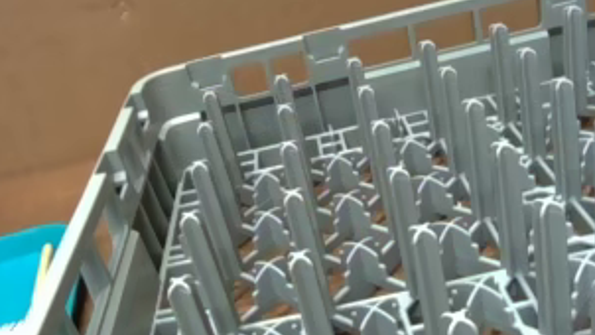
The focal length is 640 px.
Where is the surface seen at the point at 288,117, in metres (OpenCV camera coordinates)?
(-0.007, -0.039, 0.487)

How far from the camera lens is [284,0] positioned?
22.69 inches

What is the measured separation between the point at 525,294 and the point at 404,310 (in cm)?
6.4

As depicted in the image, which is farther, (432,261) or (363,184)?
(363,184)

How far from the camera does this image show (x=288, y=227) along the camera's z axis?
410 millimetres

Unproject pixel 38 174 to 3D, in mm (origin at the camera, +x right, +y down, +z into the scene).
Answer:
(-262, 7, 645)

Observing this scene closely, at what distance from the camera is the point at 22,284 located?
0.47m

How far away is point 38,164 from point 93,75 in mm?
119

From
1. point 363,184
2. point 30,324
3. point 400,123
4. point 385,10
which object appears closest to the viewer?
point 30,324

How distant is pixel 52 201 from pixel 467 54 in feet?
1.27

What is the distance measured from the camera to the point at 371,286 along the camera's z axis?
379 mm

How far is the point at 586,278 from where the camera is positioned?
12.65 inches

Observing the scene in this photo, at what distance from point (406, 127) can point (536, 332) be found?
0.746ft

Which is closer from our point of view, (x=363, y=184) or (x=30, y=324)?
(x=30, y=324)

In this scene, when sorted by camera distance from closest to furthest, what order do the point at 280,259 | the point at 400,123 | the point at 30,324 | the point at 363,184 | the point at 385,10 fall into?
the point at 30,324 → the point at 280,259 → the point at 363,184 → the point at 400,123 → the point at 385,10

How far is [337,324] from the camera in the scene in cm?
34.7

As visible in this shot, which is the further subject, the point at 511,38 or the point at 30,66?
the point at 30,66

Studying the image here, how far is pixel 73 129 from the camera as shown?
0.64m

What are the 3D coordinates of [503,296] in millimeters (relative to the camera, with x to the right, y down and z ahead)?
(103, 64, 325)

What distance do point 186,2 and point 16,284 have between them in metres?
0.28

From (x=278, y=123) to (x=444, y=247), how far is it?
199 mm

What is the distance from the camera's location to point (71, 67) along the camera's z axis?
60.3 centimetres

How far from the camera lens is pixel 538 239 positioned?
27.9cm
